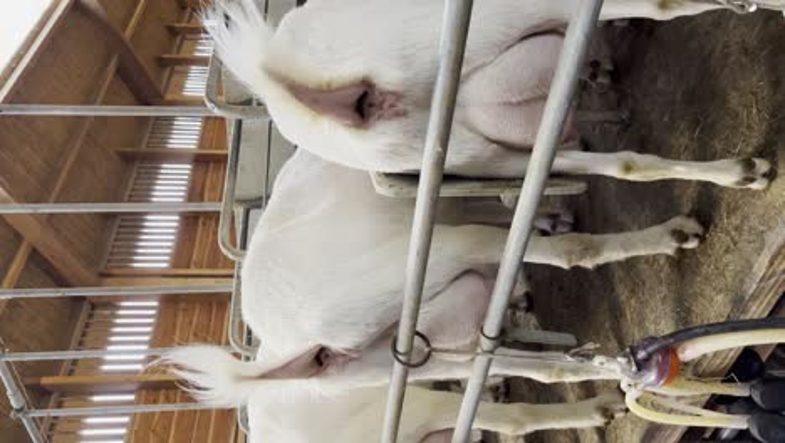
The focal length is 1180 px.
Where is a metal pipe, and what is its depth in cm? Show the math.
Position in the image: (118, 410)
Edge pixels: (17, 413), (230, 408)
Apparent size = √((230 - 17)² + (413 - 408)²) = 213 px
Actual size ≈ 75.0 cm
Depth = focal length · actual size / apparent size = 1180 · 75.0 / 213 = 415.5 cm
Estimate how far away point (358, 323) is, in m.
2.880
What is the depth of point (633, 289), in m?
3.140
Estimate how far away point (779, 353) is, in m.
2.883
